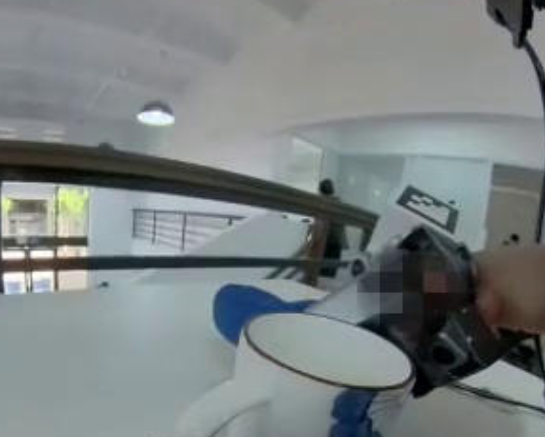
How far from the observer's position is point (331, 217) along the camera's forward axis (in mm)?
1137

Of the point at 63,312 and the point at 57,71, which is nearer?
the point at 63,312

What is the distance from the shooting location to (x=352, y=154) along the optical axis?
549.5 cm

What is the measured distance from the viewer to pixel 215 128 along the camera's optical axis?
5034 millimetres

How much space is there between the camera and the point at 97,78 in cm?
445.3

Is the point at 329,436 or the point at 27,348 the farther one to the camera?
the point at 27,348

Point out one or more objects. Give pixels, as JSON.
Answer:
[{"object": "mug", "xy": [333, 379]}]

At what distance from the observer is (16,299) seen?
306 mm

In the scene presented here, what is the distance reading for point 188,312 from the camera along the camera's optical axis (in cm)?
41.9

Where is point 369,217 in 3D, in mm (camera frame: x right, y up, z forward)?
(421, 13, 1319)

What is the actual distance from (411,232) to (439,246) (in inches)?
0.96

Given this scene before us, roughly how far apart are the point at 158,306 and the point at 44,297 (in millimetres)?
189

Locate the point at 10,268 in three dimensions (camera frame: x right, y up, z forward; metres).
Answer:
(-0.496, -0.065, 0.403)

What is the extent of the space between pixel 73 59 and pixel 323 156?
443.2 centimetres

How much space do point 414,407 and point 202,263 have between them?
0.608 metres

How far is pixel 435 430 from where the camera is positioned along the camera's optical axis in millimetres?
233

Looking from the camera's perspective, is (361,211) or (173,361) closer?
(173,361)

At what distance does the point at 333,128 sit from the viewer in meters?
4.231
